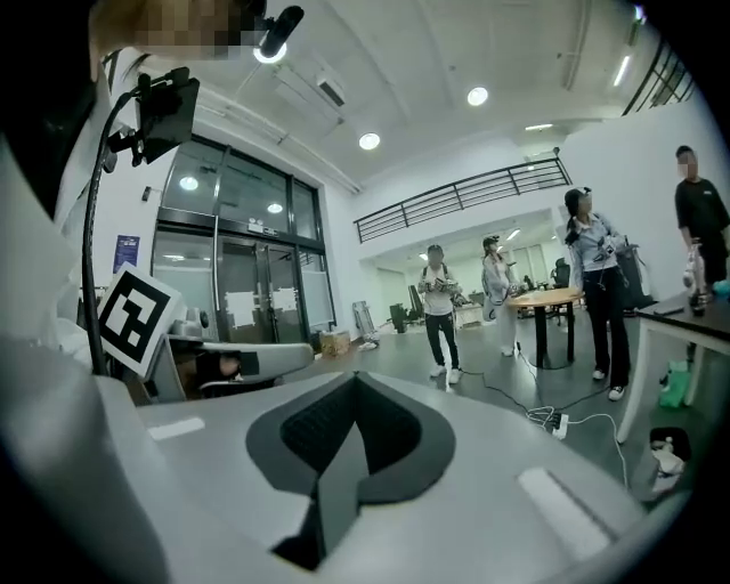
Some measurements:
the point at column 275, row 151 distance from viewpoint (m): 3.1
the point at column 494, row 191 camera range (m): 3.4
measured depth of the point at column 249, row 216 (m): 2.9
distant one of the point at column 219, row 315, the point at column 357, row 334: point at column 357, row 334
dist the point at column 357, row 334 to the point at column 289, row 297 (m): 2.1
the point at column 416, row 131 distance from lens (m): 3.8
